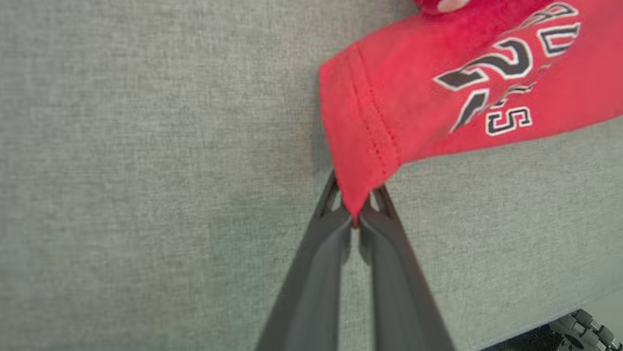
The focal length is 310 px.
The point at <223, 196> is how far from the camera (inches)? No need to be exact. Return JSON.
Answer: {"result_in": 5}
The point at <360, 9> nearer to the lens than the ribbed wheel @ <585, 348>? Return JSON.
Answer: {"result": true}
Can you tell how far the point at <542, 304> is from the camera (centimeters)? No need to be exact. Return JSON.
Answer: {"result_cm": 18}
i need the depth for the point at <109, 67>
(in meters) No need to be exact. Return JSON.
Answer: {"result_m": 0.12}
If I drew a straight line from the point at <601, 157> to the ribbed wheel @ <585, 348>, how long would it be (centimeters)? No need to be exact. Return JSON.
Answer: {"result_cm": 43}
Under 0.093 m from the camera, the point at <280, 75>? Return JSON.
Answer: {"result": false}
